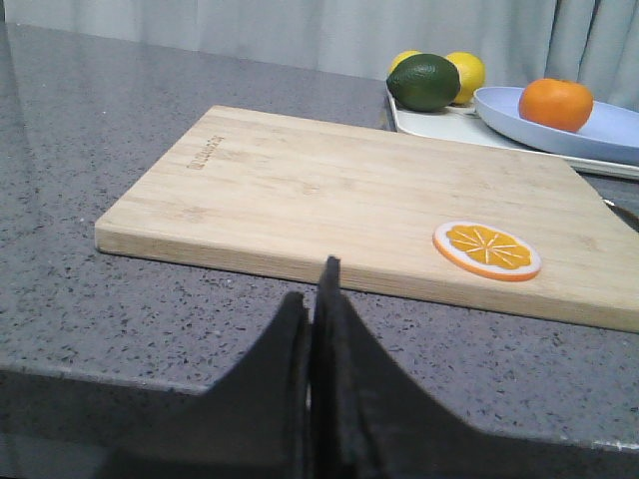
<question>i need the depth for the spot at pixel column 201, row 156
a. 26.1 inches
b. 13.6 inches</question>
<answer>b</answer>
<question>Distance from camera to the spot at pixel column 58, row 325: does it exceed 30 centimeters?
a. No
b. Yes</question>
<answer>a</answer>
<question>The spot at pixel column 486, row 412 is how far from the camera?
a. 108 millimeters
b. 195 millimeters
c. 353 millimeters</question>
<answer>b</answer>
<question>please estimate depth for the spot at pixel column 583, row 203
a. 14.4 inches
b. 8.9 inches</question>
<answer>a</answer>
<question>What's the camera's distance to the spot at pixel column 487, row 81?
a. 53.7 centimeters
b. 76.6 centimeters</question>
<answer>b</answer>
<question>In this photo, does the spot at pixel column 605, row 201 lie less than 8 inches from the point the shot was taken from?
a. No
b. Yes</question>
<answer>a</answer>
